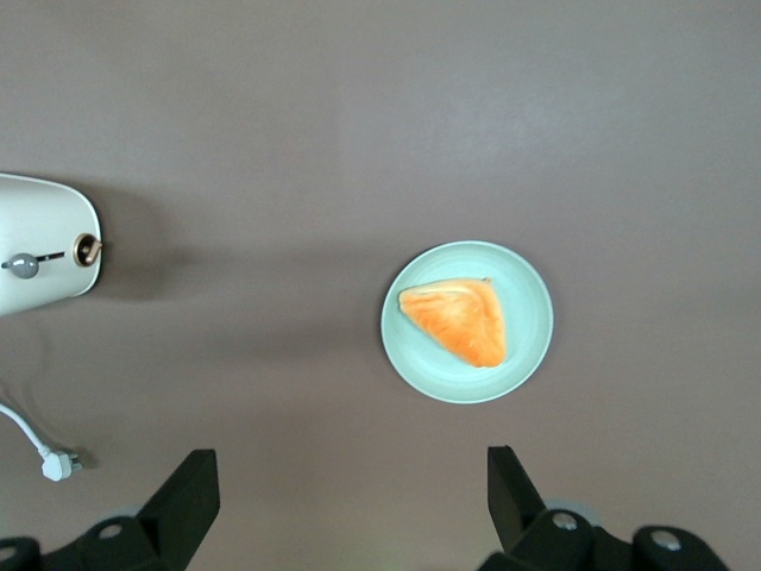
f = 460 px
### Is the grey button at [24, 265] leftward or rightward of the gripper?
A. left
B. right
A. left

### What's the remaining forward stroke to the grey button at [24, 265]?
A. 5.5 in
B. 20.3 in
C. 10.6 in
C. 10.6 in

